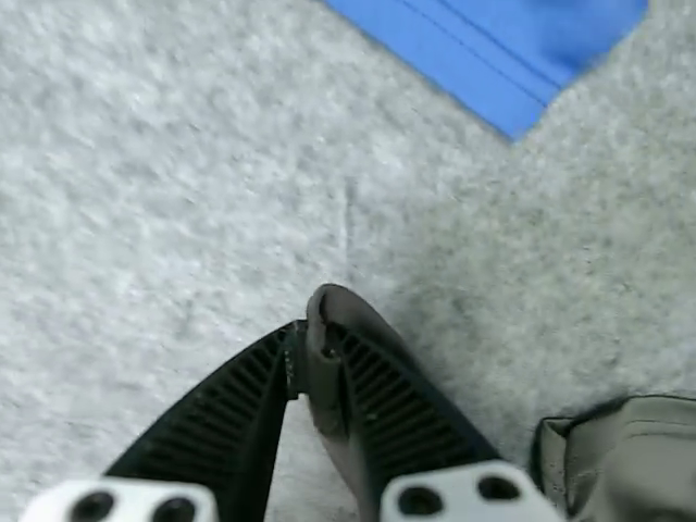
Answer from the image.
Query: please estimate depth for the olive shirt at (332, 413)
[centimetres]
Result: 11.8 centimetres
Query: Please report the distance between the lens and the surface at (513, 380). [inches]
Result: 7.5 inches
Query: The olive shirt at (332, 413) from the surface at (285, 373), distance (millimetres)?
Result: 15 millimetres
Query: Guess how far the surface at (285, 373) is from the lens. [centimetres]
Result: 11.5 centimetres
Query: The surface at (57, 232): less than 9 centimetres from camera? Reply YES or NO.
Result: NO
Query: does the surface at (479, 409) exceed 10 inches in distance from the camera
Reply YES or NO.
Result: NO
